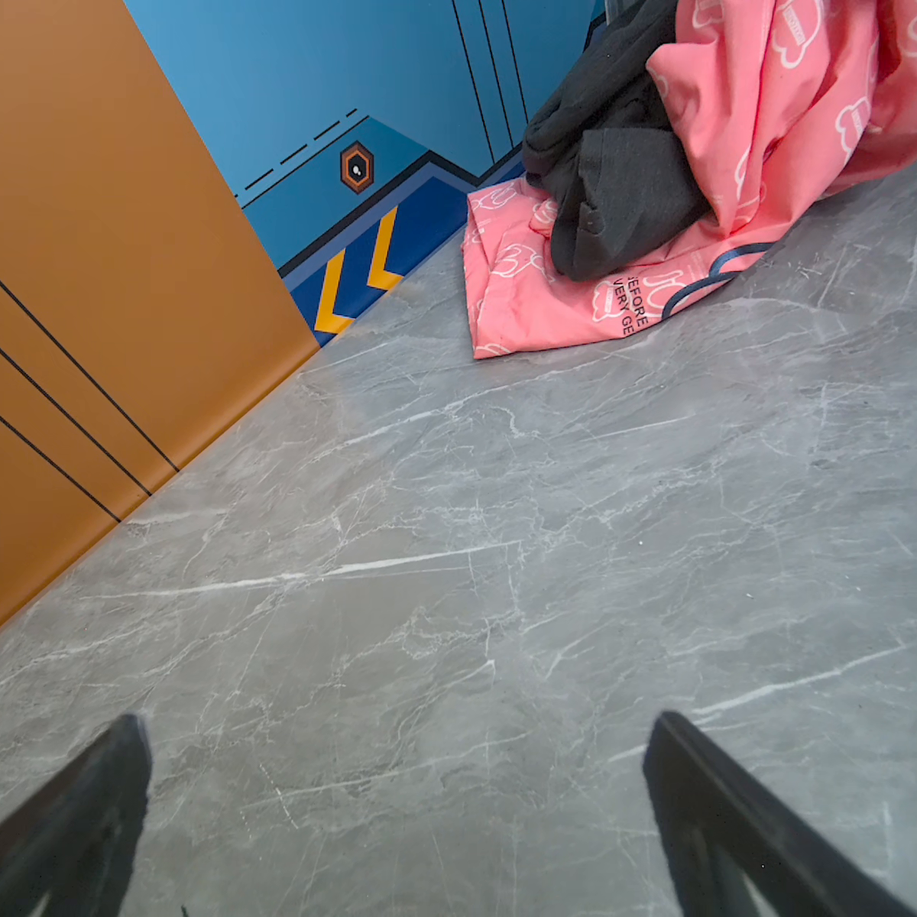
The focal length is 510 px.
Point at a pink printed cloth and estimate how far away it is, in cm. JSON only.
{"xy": [814, 93], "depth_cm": 30.1}
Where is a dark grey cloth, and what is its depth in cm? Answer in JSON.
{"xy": [600, 144], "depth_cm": 36.0}
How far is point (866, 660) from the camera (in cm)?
20.7
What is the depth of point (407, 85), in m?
0.560
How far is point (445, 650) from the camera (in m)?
0.279
